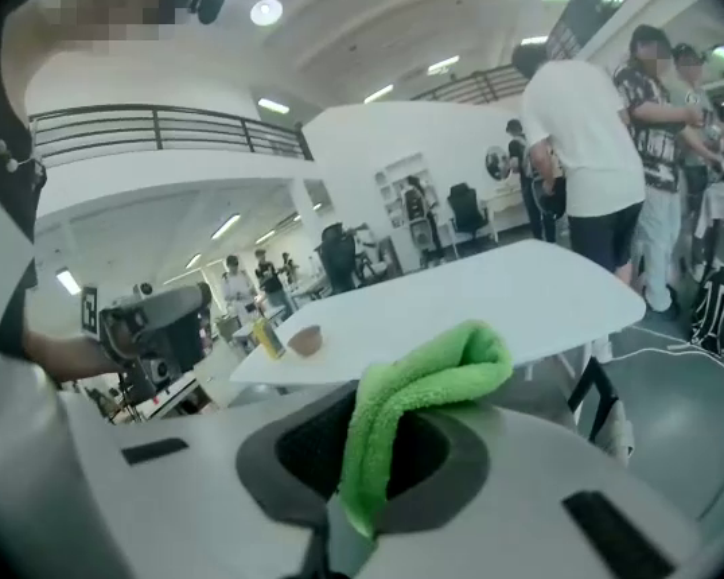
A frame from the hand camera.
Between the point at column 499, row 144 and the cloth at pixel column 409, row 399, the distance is 3.89 m.
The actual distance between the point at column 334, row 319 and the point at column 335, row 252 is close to 1.25 m.
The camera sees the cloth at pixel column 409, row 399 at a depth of 0.08 m.
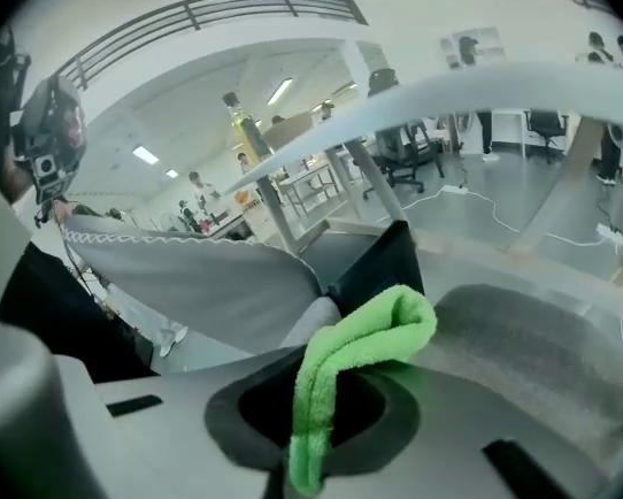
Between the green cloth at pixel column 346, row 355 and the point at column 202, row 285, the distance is 0.10 m.
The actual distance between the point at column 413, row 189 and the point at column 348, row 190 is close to 1.26 m.
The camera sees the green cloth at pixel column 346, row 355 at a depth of 0.07 m.
